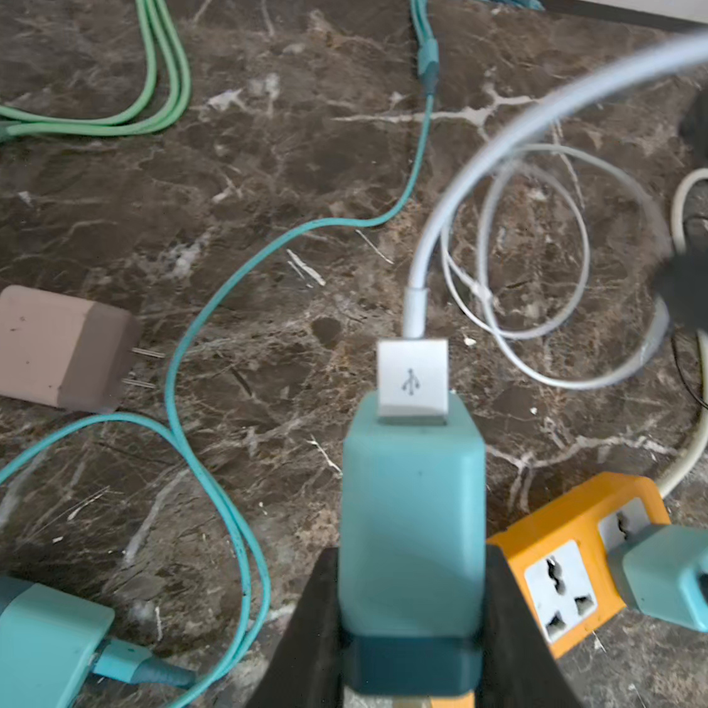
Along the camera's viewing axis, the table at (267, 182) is 23.6 cm out.
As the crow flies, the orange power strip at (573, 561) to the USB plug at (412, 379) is 19.2 cm.
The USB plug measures 1.3 cm across.
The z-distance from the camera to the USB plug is 7.8 cm.
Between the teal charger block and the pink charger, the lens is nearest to the teal charger block.
